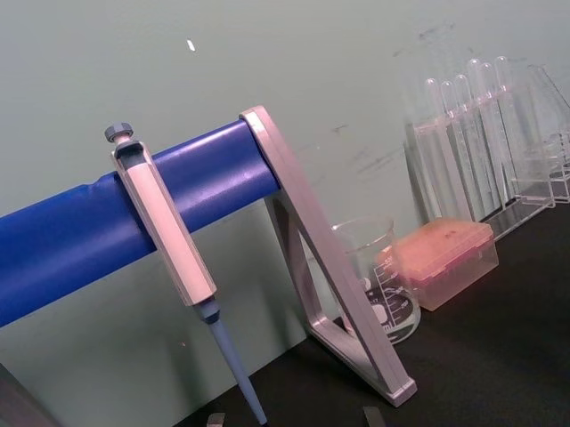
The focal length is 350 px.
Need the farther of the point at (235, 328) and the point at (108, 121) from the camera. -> the point at (235, 328)
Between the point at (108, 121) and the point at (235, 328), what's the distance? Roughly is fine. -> about 272 mm
